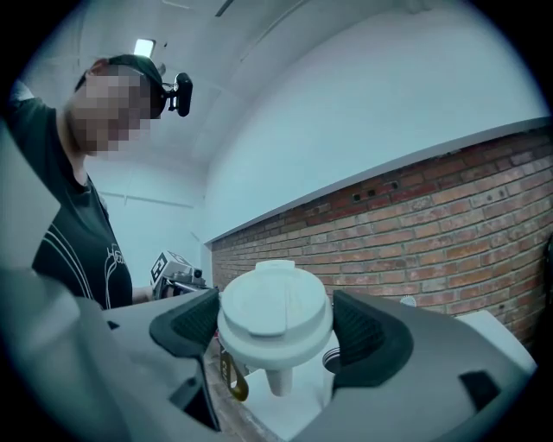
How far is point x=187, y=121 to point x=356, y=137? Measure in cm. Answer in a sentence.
distance from point x=187, y=121 to point x=356, y=137 is roughly 237.0 cm

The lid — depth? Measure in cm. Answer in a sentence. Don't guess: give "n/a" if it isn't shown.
The depth of the lid is 6.4 cm.

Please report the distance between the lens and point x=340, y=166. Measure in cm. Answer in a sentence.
Point x=340, y=166 lies at roughly 53.3 cm from the camera.

